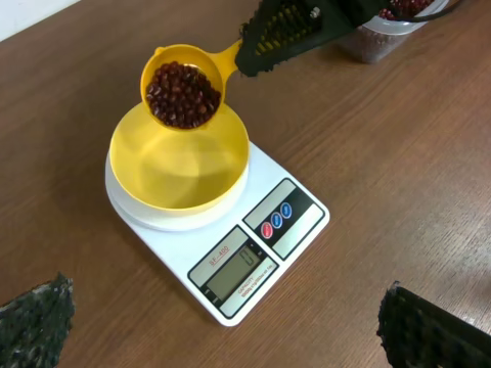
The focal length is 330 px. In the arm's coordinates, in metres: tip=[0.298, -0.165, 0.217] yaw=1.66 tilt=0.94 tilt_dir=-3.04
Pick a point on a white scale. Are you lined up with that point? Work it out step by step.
White scale: pixel (227, 257)
Spot straight below the gripper: (231, 339)
Gap right in the picture ≈ -0.004 m
Gap up in the picture ≈ 0.070 m
Picture right, in the arm's axes = (cos(yaw), sin(yaw)) = (cos(1.66), sin(1.66)) = (-0.089, 0.996)
Picture up, in the arm's axes = (-sin(yaw), cos(yaw)) = (-0.996, -0.089)
Move = gap right × picture right + gap up × picture up = -0.004 × (-0.089, 0.996) + 0.070 × (-0.996, -0.089) = (-0.069, -0.010) m
Goal = tip + move = (0.298, -0.165) + (-0.069, -0.010) = (0.229, -0.175) m
Distance to move = √((-0.069)² + (-0.010)²) = 0.070 m
Lined up (within 0.02 m)? 0.070 ≥ 0.02, so no
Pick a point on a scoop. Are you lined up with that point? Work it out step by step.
Scoop: pixel (216, 64)
Spot straight below the gripper: (231, 339)
Gap right in the picture ≈ -0.012 m
Gap up in the picture ≈ 0.176 m
Picture right, in the arm's axes = (cos(yaw), sin(yaw)) = (cos(1.66), sin(1.66)) = (-0.089, 0.996)
Picture up, in the arm's axes = (-sin(yaw), cos(yaw)) = (-0.996, -0.089)
Move = gap right × picture right + gap up × picture up = -0.012 × (-0.089, 0.996) + 0.176 × (-0.996, -0.089) = (-0.174, -0.028) m
Goal = tip + move = (0.298, -0.165) + (-0.174, -0.028) = (0.124, -0.193) m
Distance to move = √((-0.174)² + (-0.028)²) = 0.176 m
Lined up (within 0.02 m)? 0.176 ≥ 0.02, so no
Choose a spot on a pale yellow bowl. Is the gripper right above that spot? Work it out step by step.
Pale yellow bowl: pixel (177, 167)
Spot straight below the gripper: (231, 339)
Gap right in the picture ≈ -0.054 m
Gap up in the picture ≈ 0.151 m
Picture right, in the arm's axes = (cos(yaw), sin(yaw)) = (cos(1.66), sin(1.66)) = (-0.089, 0.996)
Picture up, in the arm's axes = (-sin(yaw), cos(yaw)) = (-0.996, -0.089)
Move = gap right × picture right + gap up × picture up = -0.054 × (-0.089, 0.996) + 0.151 × (-0.996, -0.089) = (-0.146, -0.067) m
Goal = tip + move = (0.298, -0.165) + (-0.146, -0.067) = (0.152, -0.232) m
Distance to move = √((-0.146)² + (-0.067)²) = 0.161 m
Lined up (within 0.02 m)? 0.161 ≥ 0.02, so no
